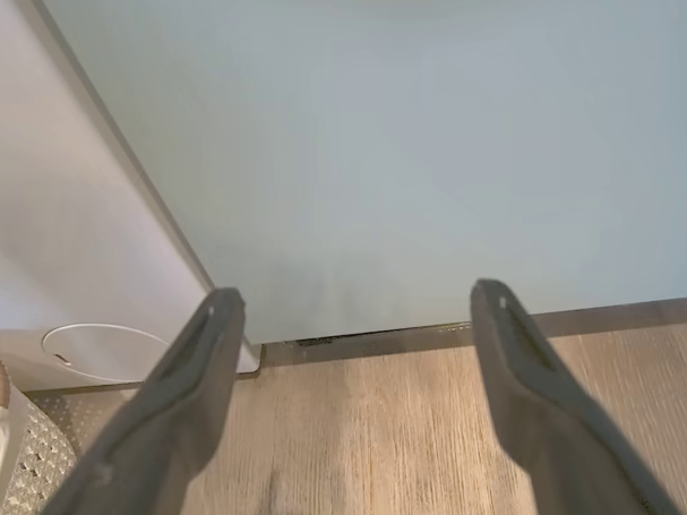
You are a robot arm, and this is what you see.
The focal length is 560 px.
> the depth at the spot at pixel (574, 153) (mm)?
294 mm
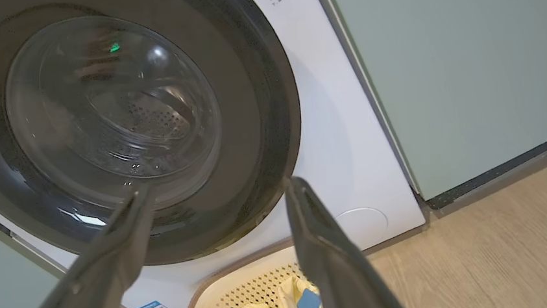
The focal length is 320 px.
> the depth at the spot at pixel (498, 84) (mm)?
459 mm
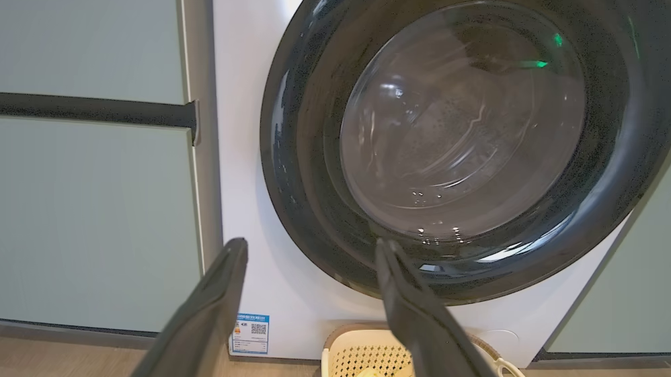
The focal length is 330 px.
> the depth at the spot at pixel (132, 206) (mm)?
433 mm
